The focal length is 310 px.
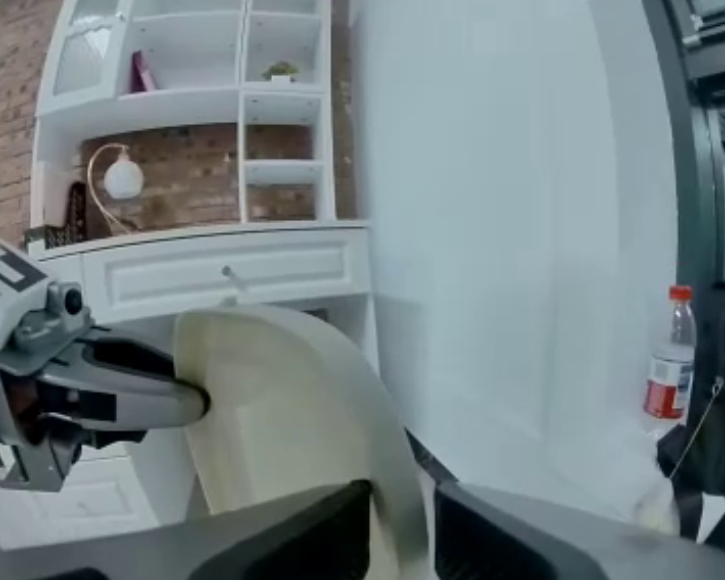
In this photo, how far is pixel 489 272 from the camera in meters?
0.58

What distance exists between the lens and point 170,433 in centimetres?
84.7

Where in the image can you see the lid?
[278,399]

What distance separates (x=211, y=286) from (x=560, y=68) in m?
0.74

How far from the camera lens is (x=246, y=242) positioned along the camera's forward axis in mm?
648

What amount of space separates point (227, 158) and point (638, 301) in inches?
56.83

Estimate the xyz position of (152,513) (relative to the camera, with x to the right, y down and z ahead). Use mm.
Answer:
(-551, 534, 590)

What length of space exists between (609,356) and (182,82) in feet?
5.32

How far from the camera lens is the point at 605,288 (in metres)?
0.34

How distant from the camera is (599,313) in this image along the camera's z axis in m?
0.35

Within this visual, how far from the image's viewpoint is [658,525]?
0.663ft

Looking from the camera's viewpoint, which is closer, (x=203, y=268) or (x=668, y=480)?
(x=668, y=480)

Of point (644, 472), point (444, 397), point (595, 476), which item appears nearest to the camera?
point (644, 472)

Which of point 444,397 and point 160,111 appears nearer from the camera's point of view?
point 444,397

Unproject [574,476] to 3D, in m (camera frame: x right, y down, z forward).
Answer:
(0.335, 0.292, 0.365)

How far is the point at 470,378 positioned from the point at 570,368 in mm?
284

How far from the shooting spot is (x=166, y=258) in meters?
0.60

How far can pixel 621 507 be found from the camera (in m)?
0.28
